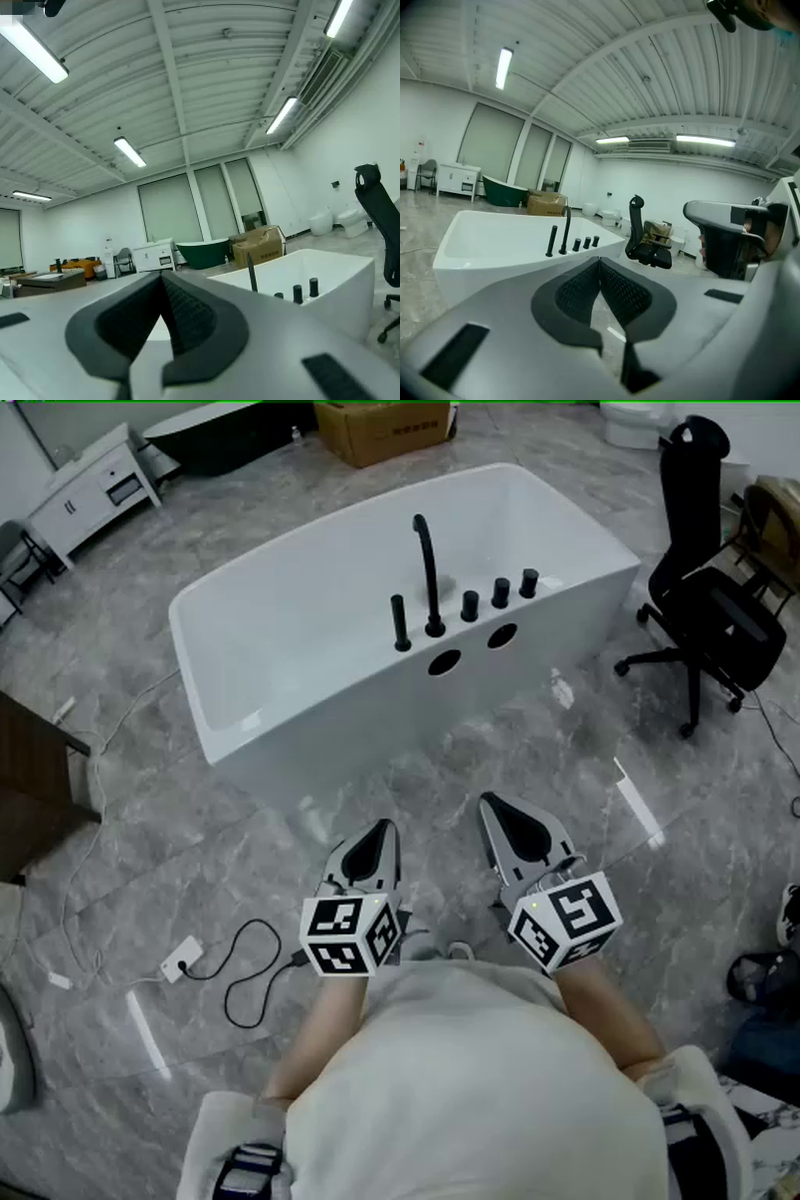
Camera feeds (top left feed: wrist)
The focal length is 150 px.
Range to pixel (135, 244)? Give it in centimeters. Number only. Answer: 382.1
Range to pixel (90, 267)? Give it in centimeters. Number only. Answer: 318.4
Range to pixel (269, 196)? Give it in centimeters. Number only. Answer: 422.9
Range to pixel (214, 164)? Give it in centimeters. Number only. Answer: 442.7
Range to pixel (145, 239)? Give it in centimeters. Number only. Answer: 386.8
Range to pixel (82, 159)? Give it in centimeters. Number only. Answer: 252.8
